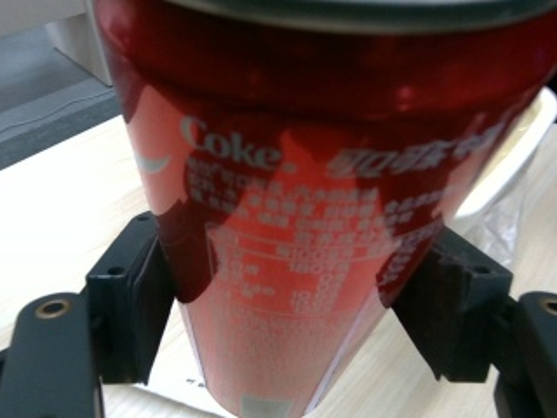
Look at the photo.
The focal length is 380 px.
Operator: Which is further into the scene, pixel x=230, y=323 or pixel x=314, y=166?
Robot: pixel x=230, y=323
Operator: Report the depth value at pixel x=6, y=330. (in mm) Leave out the unit.
Robot: 257
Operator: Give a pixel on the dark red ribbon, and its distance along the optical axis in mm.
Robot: not in the image
